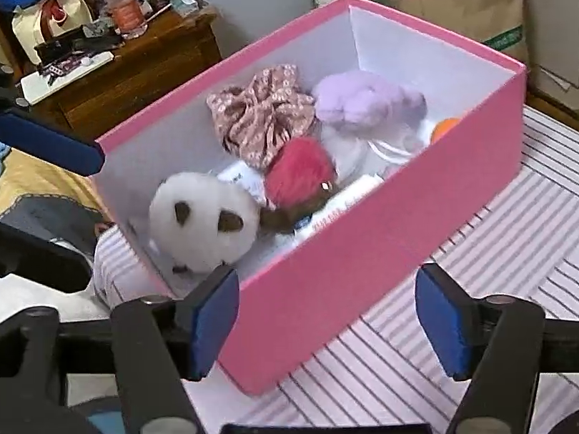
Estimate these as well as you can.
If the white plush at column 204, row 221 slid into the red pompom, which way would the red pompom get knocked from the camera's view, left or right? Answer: right
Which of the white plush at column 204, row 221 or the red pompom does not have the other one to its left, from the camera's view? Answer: the white plush
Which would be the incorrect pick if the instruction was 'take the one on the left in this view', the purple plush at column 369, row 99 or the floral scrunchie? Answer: the purple plush
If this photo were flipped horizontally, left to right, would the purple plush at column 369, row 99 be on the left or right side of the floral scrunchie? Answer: left
